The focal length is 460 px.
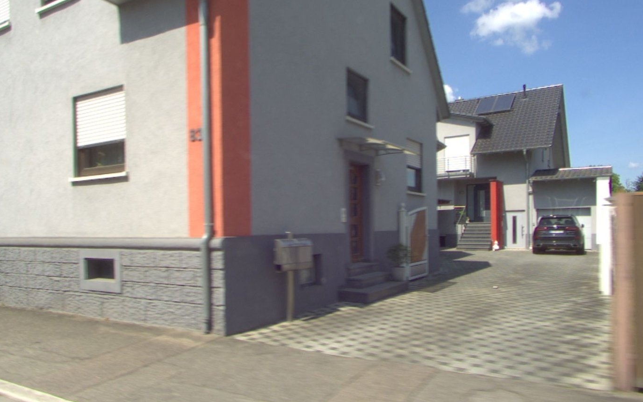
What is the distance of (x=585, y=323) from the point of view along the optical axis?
6695mm

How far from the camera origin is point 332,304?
8210 mm

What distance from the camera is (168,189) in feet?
21.2

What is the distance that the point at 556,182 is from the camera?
2514 cm

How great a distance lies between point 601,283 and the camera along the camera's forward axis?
1079cm

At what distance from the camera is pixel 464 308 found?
782 cm

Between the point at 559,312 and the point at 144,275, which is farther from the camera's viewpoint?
the point at 559,312

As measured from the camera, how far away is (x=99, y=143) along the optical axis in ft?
23.7

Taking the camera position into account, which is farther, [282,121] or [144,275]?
[282,121]

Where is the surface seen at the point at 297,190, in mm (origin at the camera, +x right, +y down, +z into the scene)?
(-403, -159, 7475)

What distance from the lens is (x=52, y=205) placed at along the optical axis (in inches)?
305

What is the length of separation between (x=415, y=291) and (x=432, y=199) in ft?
13.7

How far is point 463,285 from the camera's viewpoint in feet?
35.0

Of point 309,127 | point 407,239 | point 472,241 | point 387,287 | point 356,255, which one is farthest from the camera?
point 472,241

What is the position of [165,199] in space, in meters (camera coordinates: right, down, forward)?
(-2.24, -0.02, 6.49)

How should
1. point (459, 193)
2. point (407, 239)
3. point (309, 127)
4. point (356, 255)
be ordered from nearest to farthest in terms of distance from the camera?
point (309, 127)
point (356, 255)
point (407, 239)
point (459, 193)

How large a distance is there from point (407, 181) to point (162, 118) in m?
6.74

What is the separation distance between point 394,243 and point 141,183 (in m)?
6.06

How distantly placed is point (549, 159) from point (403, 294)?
27907 millimetres

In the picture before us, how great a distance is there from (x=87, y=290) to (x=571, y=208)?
79.6 ft

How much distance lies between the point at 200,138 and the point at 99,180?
88.0 inches

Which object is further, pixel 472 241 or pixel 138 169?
pixel 472 241

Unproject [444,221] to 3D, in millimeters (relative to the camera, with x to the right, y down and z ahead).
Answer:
(7293, 1209, 28087)
